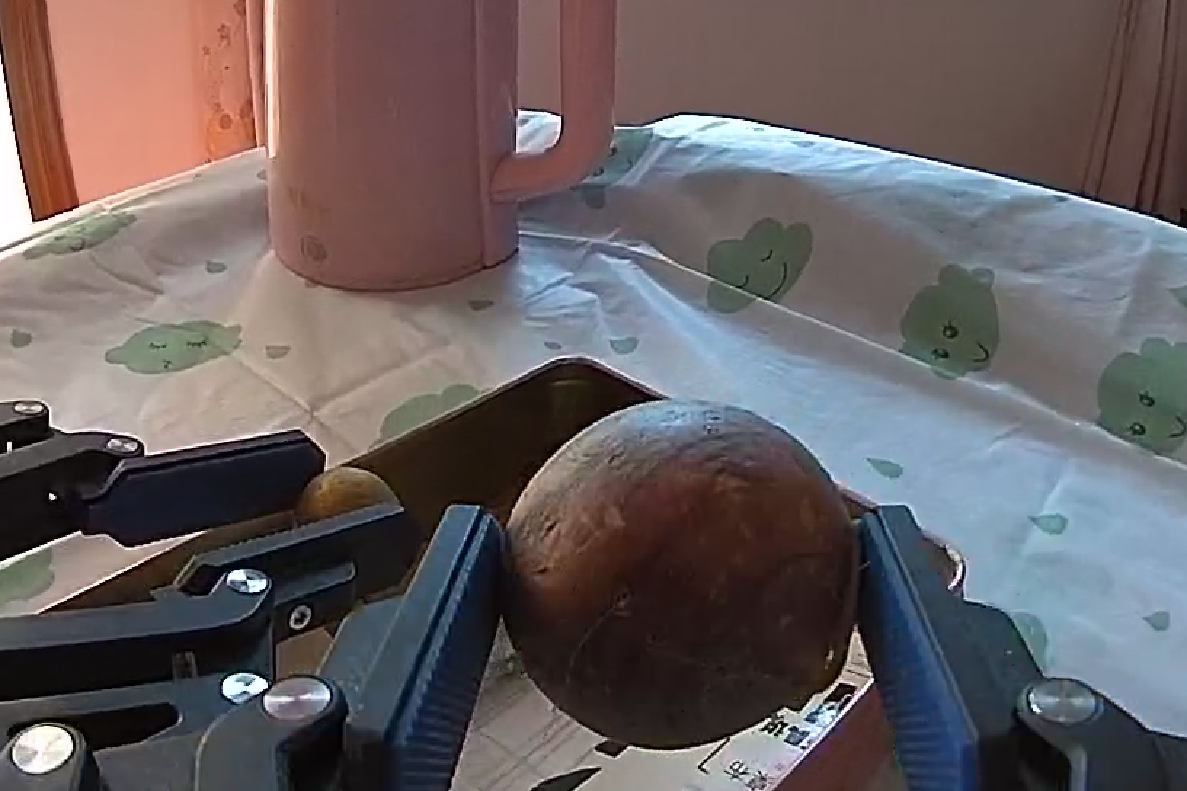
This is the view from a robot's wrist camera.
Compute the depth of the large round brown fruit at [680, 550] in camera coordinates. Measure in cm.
10.2 cm

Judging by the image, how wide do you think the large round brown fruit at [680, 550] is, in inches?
1.7 in

